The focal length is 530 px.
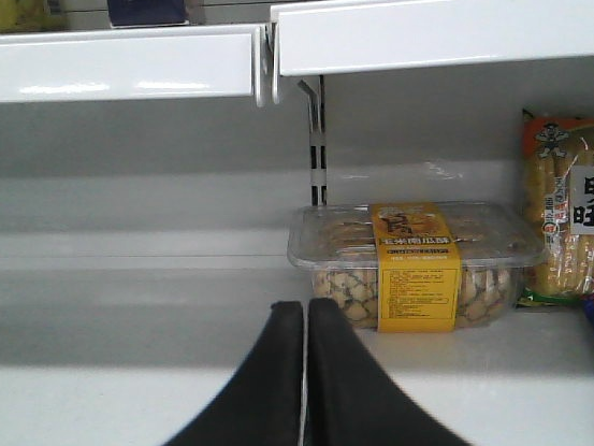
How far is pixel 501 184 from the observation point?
0.602m

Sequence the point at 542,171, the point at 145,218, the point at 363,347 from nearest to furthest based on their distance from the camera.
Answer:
1. the point at 363,347
2. the point at 542,171
3. the point at 145,218

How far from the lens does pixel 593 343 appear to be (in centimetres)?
49.5

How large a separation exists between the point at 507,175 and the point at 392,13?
425 mm

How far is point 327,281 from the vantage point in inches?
20.34

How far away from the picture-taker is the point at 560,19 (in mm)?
215

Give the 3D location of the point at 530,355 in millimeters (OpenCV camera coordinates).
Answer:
(210, 119, 484)

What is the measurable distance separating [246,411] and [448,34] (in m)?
0.193

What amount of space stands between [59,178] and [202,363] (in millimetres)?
319

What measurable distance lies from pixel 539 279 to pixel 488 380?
14.6cm

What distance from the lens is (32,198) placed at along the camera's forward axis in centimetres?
67.5

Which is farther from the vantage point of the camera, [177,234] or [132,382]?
[177,234]

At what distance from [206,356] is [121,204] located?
0.821ft

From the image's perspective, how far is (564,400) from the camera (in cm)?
42.9

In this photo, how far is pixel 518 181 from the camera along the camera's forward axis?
1.924 ft

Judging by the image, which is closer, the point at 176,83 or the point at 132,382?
the point at 176,83

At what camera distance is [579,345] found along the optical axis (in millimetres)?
493

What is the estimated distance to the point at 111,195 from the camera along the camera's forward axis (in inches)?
26.07

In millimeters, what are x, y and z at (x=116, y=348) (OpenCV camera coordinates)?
(-179, 125, 536)

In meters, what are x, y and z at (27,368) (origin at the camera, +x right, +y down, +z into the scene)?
(-0.256, 0.138, 0.516)

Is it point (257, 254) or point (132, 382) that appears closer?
point (132, 382)

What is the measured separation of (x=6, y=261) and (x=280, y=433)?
2.444 ft

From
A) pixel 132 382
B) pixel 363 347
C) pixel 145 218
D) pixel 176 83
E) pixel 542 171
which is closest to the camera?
pixel 363 347
